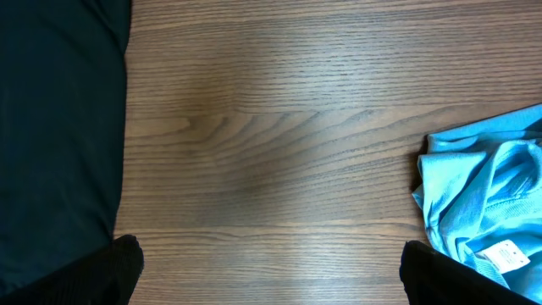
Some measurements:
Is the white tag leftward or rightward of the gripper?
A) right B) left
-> A
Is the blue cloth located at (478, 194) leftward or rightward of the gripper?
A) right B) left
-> A
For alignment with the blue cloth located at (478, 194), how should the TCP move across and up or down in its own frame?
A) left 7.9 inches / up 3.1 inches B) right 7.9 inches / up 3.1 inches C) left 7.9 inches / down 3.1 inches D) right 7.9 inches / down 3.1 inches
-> D
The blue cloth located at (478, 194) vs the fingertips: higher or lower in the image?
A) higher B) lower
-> A
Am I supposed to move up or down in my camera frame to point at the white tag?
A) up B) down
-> B
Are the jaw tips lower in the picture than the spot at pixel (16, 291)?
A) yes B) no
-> B
